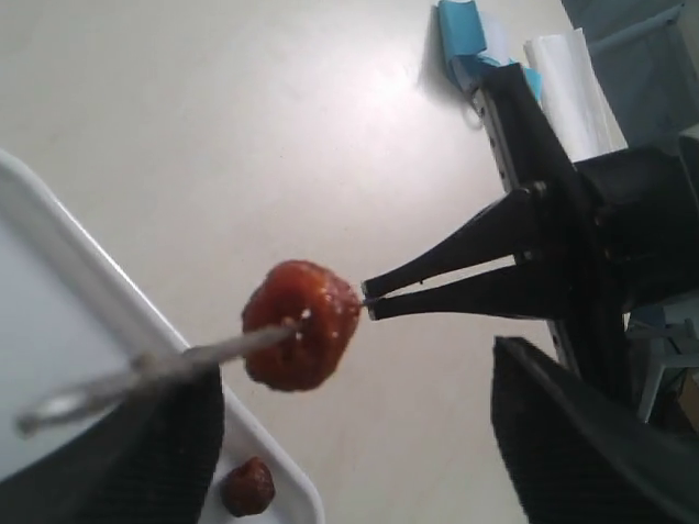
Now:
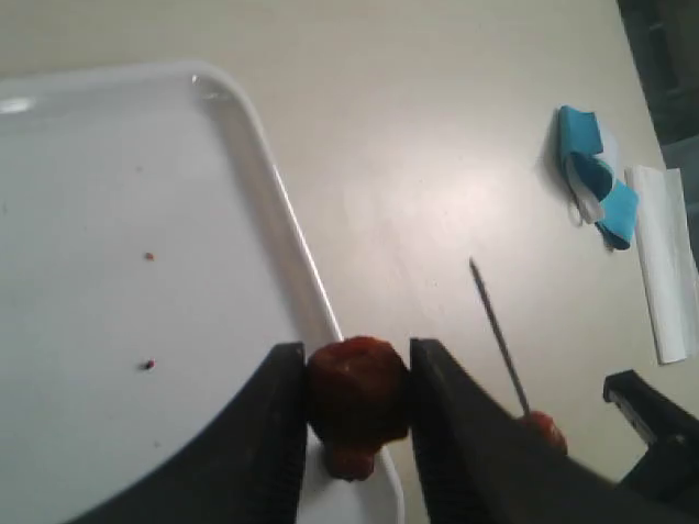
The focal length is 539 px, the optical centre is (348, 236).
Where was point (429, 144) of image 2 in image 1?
[284, 107]
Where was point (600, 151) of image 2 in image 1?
[484, 47]
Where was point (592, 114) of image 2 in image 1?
[472, 4]
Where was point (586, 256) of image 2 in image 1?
[491, 157]
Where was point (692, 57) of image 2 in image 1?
out of view
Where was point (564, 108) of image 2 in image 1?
[442, 3]
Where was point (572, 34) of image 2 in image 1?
out of view
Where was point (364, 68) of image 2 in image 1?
[179, 48]
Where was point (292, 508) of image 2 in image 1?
on the gripper
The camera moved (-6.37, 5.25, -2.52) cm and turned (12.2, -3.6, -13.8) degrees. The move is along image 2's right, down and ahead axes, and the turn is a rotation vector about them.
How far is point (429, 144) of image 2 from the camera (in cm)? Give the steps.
Same point in image 1: (284, 107)
Lens distortion: small
With the camera's turn undone = (284, 107) rotated by (-12.2, 3.6, 13.8) degrees = (337, 216)
Shift in x = 337 - 429 = -92 px
Pixels from centre = 337 - 348 = -11 px
Depth = (focal length * move right - pixels from centre * move ahead) / shift = (539 * (-6.37) - (-11) * (-2.52)) / (-92) = (-3433.43 - 27.72) / (-92) = -3461.15 / (-92) = 37.6 cm
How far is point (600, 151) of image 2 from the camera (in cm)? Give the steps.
Same point in image 1: (484, 47)
Lens distortion: small
With the camera's turn undone = (484, 47) rotated by (-12.2, 3.6, 13.8) degrees = (541, 205)
Shift in x = 541 - 600 = -59 px
Pixels from centre = 541 - 348 = 193 px
Depth = (focal length * move right - pixels from centre * move ahead) / shift = (539 * (-6.37) - 193 * (-2.52)) / (-59) = (-3433.43 - (-486.36)) / (-59) = -2947.07 / (-59) = 50.0 cm
